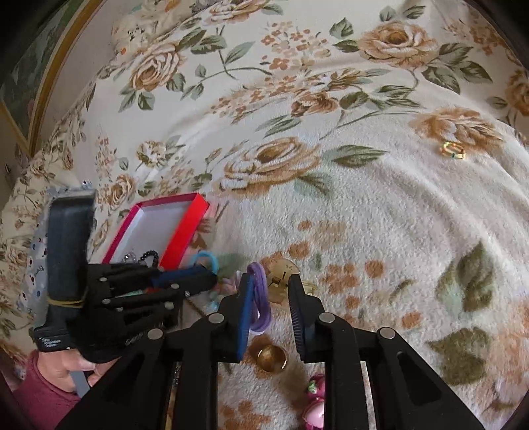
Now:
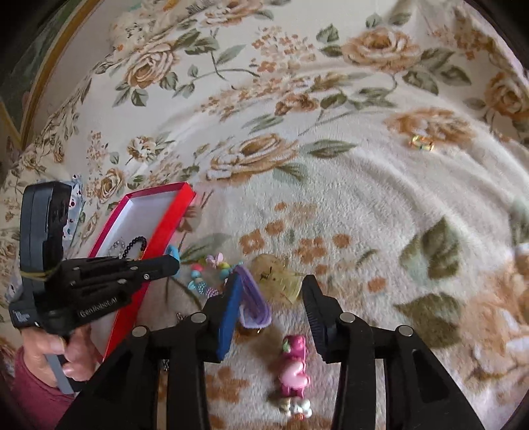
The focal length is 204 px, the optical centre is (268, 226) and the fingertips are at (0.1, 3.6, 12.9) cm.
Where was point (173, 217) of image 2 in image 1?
[185, 231]
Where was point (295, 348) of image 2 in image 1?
[321, 389]
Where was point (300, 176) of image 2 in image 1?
[325, 188]
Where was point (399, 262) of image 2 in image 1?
[435, 294]
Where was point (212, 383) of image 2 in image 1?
[232, 415]
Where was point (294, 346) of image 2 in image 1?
[320, 387]
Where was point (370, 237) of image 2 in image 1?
[406, 264]
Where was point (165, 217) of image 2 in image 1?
[177, 230]
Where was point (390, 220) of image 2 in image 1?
[427, 245]
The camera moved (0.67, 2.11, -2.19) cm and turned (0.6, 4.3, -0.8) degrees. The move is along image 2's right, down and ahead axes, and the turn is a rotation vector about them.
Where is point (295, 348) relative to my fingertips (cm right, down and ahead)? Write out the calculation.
In image 1: (321, 389)
Lens distortion: too large to triangulate
Depth ≈ 11.1 cm
Right of the camera ≈ 1.7 cm
Down from the camera ≈ 7.6 cm
Offset = (right, down, depth) - fingertips = (1.7, 7.6, 11.1) - (0.1, 3.6, 12.9) = (1.6, 4.0, -1.8) cm
Between the fingers? no
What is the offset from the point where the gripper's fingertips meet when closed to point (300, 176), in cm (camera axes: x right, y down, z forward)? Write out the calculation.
In image 1: (325, 188)
Lens distortion: small
Corrected for the turn = (325, 188) rotated by (-0.6, -4.3, 0.8) degrees = (309, 192)
Disparity in y = 192 - 176 = 16 px
Pixels from centre = 192 - 226 = -34 px
Depth = (focal length * move down - pixels from centre * move ahead) / disparity = (204 * 2.11 - (-34) * (-2.19)) / 16 = (430.44 - 74.46) / 16 = 355.98 / 16 = 22.2 cm
Right of the camera ≈ 3.6 cm
Down from the camera ≈ -5.7 cm
Offset = (right, down, depth) - fingertips = (3.6, -5.7, 22.2) - (0.1, 3.6, 12.9) = (3.5, -9.3, 9.3) cm
Between the fingers? no
